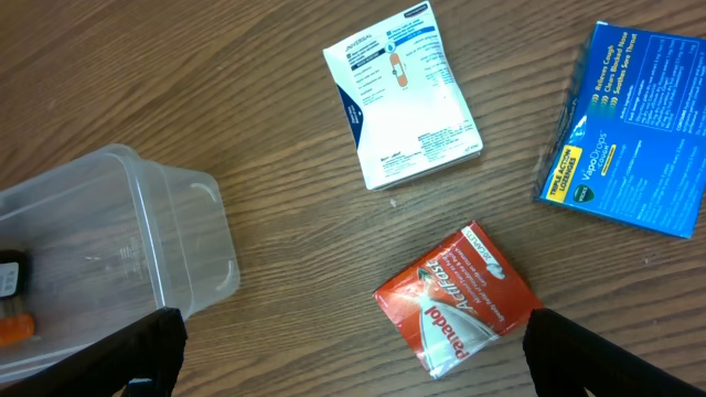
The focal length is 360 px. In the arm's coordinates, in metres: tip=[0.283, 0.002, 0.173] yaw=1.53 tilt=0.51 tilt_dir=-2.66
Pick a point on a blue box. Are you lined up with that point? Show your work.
Blue box: at (621, 172)
Where the gripper would land: (415, 244)
Offset right in the image ~ 0.122 m
Offset up in the image ~ 0.052 m
Image right, in the arm's axes = (cos(yaw), sin(yaw)) = (cos(1.53), sin(1.53)) = (0.041, 0.999)
Image up, in the arm's axes = (-sin(yaw), cos(yaw)) = (-0.999, 0.041)
Move = offset right * image right + offset up * image up = 0.122 * (0.041, 0.999) + 0.052 * (-0.999, 0.041) = (-0.047, 0.124) m
New position = tip + move = (0.283, 0.002) + (-0.047, 0.124) = (0.236, 0.126) m
Distance to move = sqrt((-0.047)**2 + 0.124**2) = 0.133 m
Lined up (within 0.02 m)? 0.133 >= 0.02, so no
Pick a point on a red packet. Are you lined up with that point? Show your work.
Red packet: at (457, 299)
Where the gripper would land: (415, 244)
Offset right in the image ~ 0.030 m
Offset up in the image ~ -0.030 m
Image right, in the arm's axes = (cos(yaw), sin(yaw)) = (cos(1.53), sin(1.53)) = (0.041, 0.999)
Image up, in the arm's axes = (-sin(yaw), cos(yaw)) = (-0.999, 0.041)
Move = offset right * image right + offset up * image up = 0.030 * (0.041, 0.999) + (-0.030) * (-0.999, 0.041) = (0.031, 0.029) m
New position = tip + move = (0.283, 0.002) + (0.031, 0.029) = (0.314, 0.031) m
Distance to move = sqrt(0.031**2 + 0.029**2) = 0.042 m
Lined up (within 0.02 m)? 0.042 >= 0.02, so no
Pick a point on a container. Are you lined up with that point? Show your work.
Container: at (116, 222)
Where the gripper would land: (415, 244)
Offset right in the image ~ -0.298 m
Offset up in the image ~ 0.009 m
Image right, in the arm's axes = (cos(yaw), sin(yaw)) = (cos(1.53), sin(1.53)) = (0.041, 0.999)
Image up, in the arm's axes = (-sin(yaw), cos(yaw)) = (-0.999, 0.041)
Move = offset right * image right + offset up * image up = -0.298 * (0.041, 0.999) + 0.009 * (-0.999, 0.041) = (-0.021, -0.297) m
New position = tip + move = (0.283, 0.002) + (-0.021, -0.297) = (0.262, -0.295) m
Distance to move = sqrt((-0.021)**2 + (-0.297)**2) = 0.298 m
Lined up (within 0.02 m)? 0.298 >= 0.02, so no
